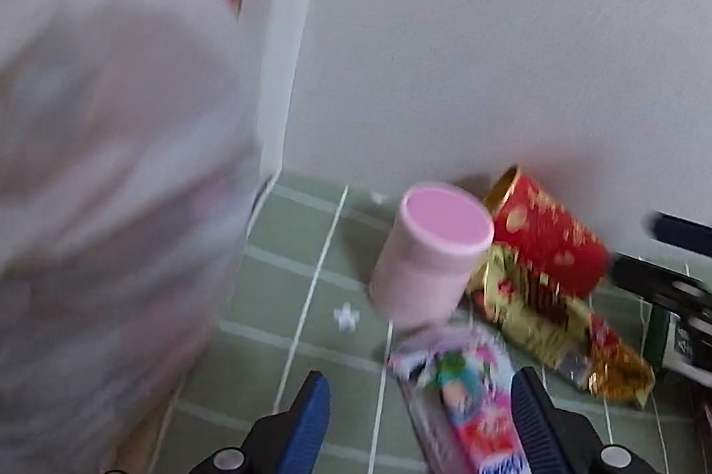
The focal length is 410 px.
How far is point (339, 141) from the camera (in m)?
0.269
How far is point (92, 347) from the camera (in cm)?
8.5
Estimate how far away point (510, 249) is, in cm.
23.9
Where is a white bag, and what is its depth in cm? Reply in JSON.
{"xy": [104, 269], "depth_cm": 7.8}
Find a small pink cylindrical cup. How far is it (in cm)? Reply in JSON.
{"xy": [442, 229], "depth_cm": 20.2}
